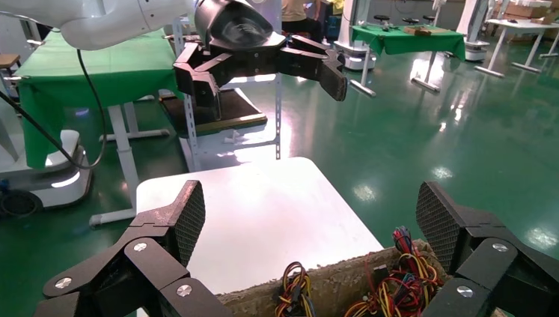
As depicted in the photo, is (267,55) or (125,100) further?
(125,100)

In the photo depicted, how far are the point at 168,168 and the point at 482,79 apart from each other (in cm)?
398.6

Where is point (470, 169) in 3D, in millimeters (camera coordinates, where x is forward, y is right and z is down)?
(2314, 1384, 81)

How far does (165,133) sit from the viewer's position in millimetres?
2481

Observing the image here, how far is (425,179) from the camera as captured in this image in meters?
2.191

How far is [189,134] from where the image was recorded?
62.39 inches

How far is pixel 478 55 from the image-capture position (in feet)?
16.038

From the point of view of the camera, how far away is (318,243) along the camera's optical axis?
0.799 m

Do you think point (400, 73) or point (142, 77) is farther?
point (400, 73)

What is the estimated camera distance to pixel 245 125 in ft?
6.053

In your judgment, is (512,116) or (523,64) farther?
(523,64)

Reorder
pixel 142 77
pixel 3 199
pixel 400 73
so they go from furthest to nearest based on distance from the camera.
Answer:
pixel 400 73, pixel 3 199, pixel 142 77

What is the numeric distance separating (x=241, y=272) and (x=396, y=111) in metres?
2.851

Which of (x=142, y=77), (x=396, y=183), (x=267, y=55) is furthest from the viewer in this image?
(x=396, y=183)

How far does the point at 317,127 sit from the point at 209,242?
216.7cm

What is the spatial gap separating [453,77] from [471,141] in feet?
5.844

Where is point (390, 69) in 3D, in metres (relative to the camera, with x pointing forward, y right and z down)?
(4.373, 1.488, -1.194)

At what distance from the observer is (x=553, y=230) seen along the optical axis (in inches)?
70.07

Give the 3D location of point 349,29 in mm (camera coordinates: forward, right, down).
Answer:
(4239, 900, -1661)

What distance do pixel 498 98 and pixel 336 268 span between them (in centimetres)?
396.8

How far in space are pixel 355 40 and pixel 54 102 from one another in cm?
324.1

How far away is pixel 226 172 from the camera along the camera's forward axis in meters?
1.053

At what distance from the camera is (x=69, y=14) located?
47.5 centimetres
